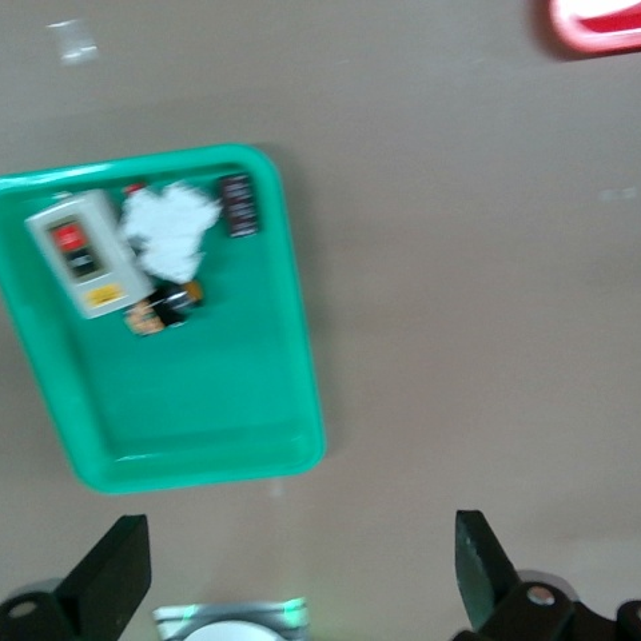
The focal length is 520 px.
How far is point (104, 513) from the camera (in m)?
0.60
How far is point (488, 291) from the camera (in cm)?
49.7
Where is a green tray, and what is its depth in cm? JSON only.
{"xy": [204, 401], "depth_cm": 54.1}
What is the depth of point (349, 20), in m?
0.41
